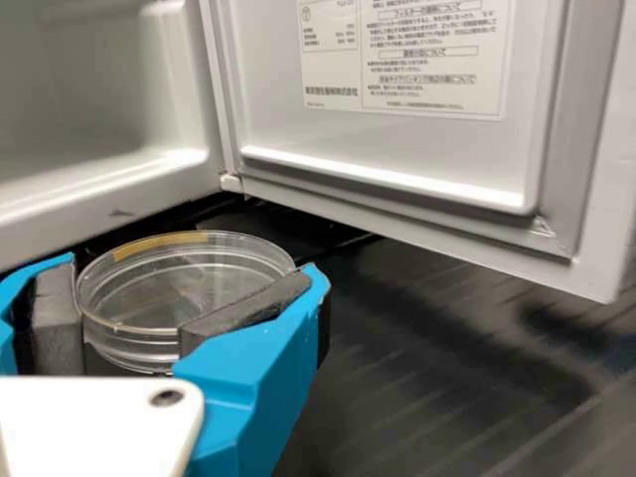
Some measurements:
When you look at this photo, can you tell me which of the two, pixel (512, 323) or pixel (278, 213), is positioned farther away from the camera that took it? Pixel (278, 213)
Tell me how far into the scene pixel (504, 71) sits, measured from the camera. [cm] 20.7 centimeters
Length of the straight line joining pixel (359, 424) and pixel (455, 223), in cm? 11.9 centimeters
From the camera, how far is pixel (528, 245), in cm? 22.5 centimeters
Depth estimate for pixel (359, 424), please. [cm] 21.6 centimeters
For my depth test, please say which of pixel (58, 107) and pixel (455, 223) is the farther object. Pixel (58, 107)
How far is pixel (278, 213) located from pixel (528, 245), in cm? 26.9 centimeters
